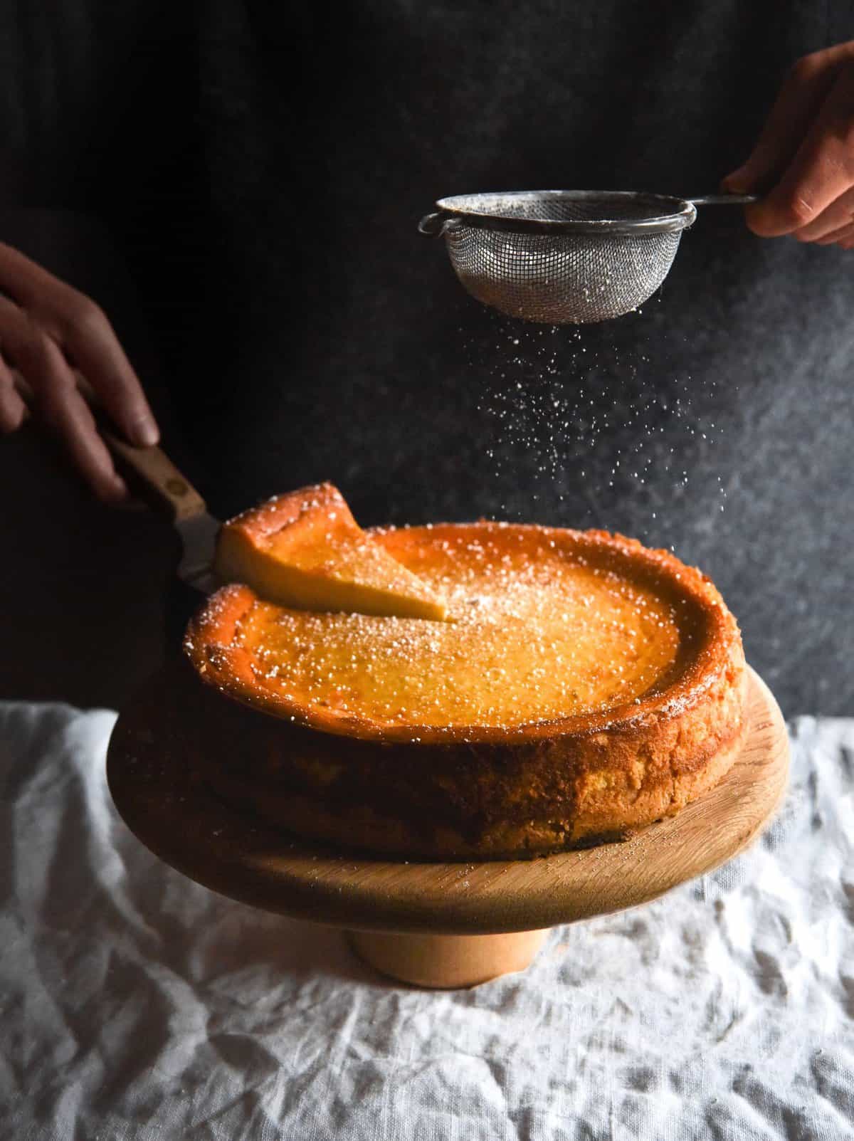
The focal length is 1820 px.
How wide is the slice of cheesecake, for grasping purposes in metres?
=> 0.056 m.
From this vantage point, how far off is the golden brown cheesecake crust in metres?
=> 0.706 m.
What's the distance to the cake server from the camera position in metres?
=> 0.871 m.
distance the fine mesh sieve at x=564, y=248 and the cake server at x=159, y=492
Measure in metres.
=> 0.228 m.
